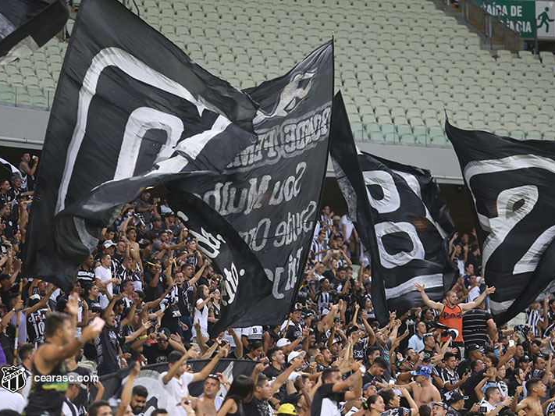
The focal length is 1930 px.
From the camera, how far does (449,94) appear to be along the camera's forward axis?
51.6 m

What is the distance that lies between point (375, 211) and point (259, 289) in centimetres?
889

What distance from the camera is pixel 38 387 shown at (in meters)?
11.8

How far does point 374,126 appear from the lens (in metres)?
44.1

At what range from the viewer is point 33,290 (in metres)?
26.5

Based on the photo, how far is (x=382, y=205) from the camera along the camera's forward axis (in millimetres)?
27444

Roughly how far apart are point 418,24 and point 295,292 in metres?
38.9

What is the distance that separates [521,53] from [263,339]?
3197 centimetres

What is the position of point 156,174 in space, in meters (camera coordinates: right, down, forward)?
(-1.07, -0.30, 17.02)

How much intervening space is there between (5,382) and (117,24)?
3.44m

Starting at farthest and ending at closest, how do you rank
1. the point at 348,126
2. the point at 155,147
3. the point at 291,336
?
the point at 291,336
the point at 348,126
the point at 155,147

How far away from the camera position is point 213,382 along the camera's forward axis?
58.9 feet

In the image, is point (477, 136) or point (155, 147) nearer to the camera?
point (155, 147)

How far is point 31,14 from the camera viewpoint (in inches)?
789

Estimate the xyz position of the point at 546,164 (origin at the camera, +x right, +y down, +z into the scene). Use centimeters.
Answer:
(366, -60, 2629)

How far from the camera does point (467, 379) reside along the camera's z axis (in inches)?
1060

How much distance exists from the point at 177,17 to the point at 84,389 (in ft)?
114

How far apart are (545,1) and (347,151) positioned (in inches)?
1625

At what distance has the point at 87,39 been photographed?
1740 centimetres

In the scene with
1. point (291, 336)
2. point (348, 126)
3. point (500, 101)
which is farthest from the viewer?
point (500, 101)

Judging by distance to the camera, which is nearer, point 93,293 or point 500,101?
point 93,293

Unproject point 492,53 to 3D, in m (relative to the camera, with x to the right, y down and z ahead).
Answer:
(6.45, -4.63, 57.77)

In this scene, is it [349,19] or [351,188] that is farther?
[349,19]
